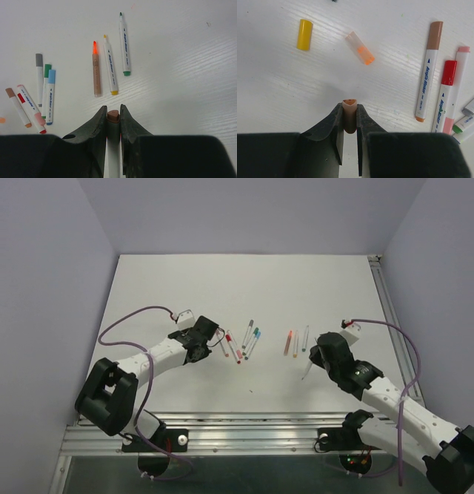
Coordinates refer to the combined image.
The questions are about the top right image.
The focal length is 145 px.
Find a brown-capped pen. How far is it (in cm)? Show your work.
Pixel: (429, 70)
Opposite edges: (420, 122), (436, 21)
Apparent size = sqrt((436 - 420)^2 + (122 - 21)^2) = 102 px
True size ≈ 12.2 cm
Distance = focal length * true size / apparent size = 145 * 12.2 / 102 = 17.3 cm
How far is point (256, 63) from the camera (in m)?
0.162
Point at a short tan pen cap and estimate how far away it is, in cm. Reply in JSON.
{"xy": [349, 118], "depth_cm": 12.8}
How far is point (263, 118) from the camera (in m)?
0.179
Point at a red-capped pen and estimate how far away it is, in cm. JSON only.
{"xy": [444, 94], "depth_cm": 18.4}
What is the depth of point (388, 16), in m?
0.160
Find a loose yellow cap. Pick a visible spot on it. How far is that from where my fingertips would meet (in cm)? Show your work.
Where the fingertips would meet: pixel (350, 107), depth ≈ 14.9 cm
Loose yellow cap: pixel (304, 34), depth ≈ 15.1 cm
Forward = object depth - fingertip depth = 15.1 - 14.9 = 0.2 cm
Right of the fingertips ≈ -4.9 cm
Down from the fingertips ≈ -7.6 cm
Distance = sqrt(forward^2 + right^2 + down^2) = sqrt(0.2^2 + (-4.9)^2 + (-7.6)^2) = 9.0 cm
